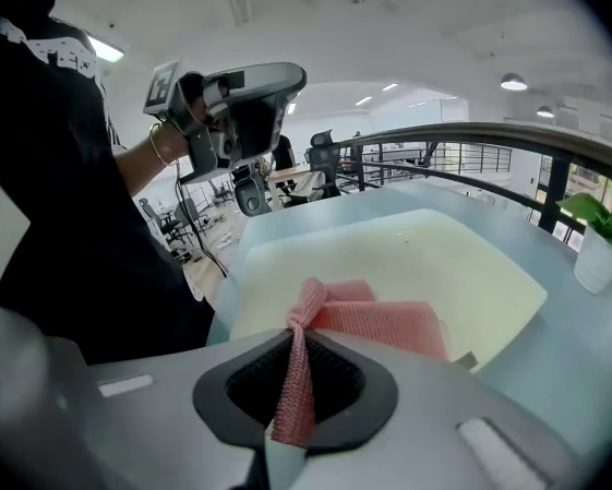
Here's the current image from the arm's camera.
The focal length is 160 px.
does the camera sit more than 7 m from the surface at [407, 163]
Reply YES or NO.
NO.

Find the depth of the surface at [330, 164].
1.66 m.

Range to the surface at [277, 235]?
0.45 m.

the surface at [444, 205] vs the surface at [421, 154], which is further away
The surface at [421, 154].

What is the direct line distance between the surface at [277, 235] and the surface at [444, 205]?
0.52 m.

